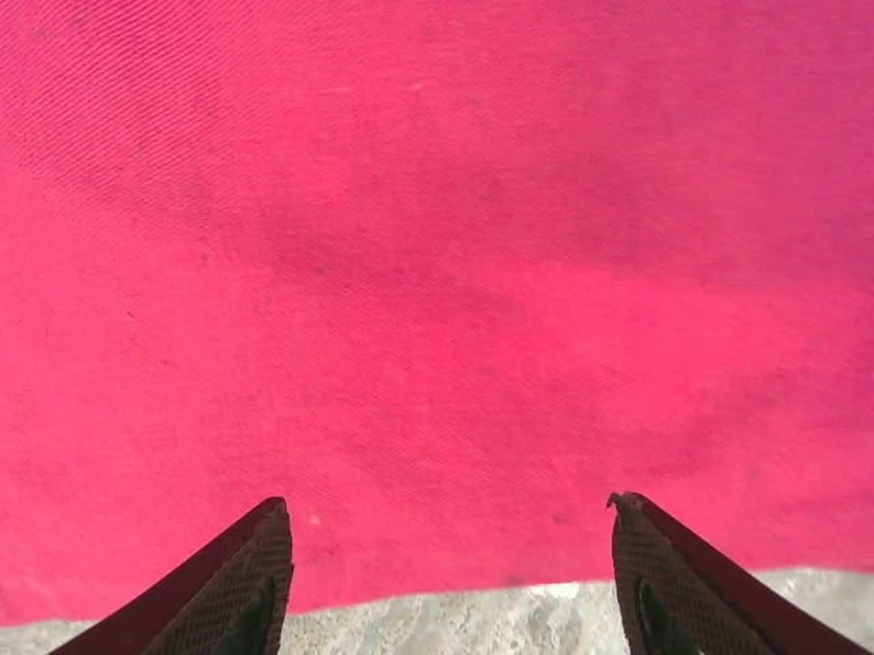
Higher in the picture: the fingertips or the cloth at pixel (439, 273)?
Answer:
The cloth at pixel (439, 273).
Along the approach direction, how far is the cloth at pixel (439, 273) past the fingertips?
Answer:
Roughly 0.083m.
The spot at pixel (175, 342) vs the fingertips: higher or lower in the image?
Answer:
Higher.
